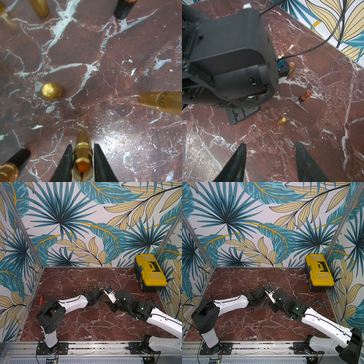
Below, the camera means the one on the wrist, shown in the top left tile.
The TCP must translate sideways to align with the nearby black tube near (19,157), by 72 mm left.
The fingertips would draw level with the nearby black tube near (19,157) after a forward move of 9 mm.
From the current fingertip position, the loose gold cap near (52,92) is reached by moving 30 mm left, 41 mm up and 26 mm forward.
